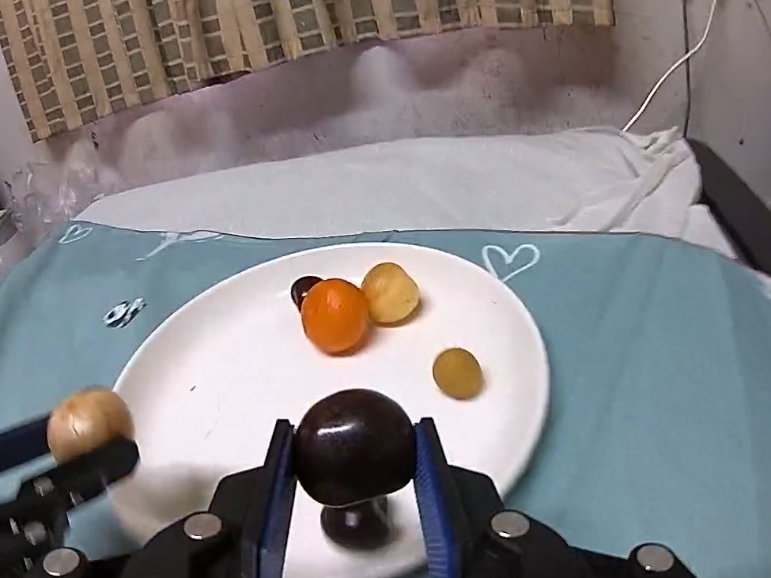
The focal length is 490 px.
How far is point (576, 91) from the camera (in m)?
0.874
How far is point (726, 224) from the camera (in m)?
0.334
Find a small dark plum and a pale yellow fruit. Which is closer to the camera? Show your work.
Small dark plum: at (353, 442), depth: about 10.6 cm
Pale yellow fruit: at (393, 296), depth: about 30.7 cm
Comparison: 10.6 < 30.7
Closer to the camera: small dark plum
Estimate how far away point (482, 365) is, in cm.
27.0
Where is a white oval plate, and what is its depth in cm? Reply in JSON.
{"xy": [230, 363], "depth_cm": 32.6}
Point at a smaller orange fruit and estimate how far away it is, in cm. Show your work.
Pixel: (335, 310)
Edges: (330, 279), (339, 354)
Size in the image = sqrt((339 - 330)^2 + (354 - 279)^2) = 76 px
Real size: about 4.6 cm
Distance = focal length * real size / size in the image = 490 * 4.6 / 76 = 29.7 cm
